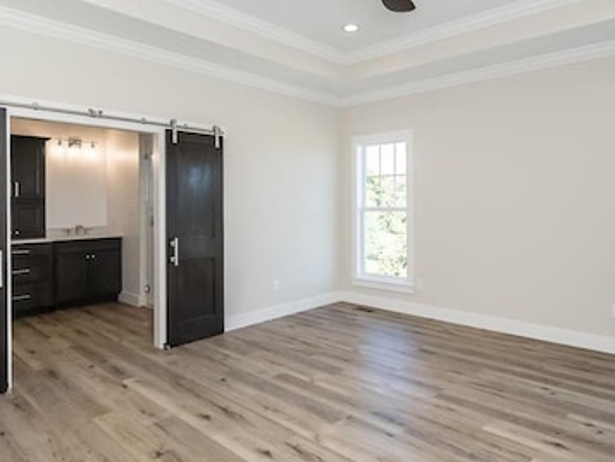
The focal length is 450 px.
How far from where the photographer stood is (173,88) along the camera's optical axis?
4.51 m

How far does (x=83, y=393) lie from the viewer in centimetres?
356

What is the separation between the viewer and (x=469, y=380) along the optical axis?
358 centimetres

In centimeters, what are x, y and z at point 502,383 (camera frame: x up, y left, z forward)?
(-118, -154, 349)

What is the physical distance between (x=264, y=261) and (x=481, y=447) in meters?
3.34

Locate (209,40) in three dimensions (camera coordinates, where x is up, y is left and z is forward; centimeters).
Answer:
(173, 86, 398)

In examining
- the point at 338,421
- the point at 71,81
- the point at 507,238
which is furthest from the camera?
the point at 507,238

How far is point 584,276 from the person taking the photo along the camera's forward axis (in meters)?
4.19

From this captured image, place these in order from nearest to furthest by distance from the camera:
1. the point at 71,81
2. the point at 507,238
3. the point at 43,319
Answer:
the point at 71,81 → the point at 507,238 → the point at 43,319

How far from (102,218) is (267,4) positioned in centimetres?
439

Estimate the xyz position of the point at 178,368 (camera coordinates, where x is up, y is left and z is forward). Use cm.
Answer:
(-115, 107, 404)

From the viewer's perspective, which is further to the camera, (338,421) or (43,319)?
(43,319)

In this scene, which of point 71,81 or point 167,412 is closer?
point 167,412

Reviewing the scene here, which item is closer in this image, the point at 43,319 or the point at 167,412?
the point at 167,412

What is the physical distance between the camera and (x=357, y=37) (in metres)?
4.54

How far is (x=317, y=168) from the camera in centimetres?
600

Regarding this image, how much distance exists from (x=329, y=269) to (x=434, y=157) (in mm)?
2130

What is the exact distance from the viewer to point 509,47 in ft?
13.0

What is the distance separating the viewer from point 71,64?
3844 mm

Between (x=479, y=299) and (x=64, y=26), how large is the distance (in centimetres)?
480

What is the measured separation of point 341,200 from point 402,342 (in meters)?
2.40

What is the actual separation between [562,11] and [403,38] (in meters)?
1.54

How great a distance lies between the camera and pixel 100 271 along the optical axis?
6.38 meters
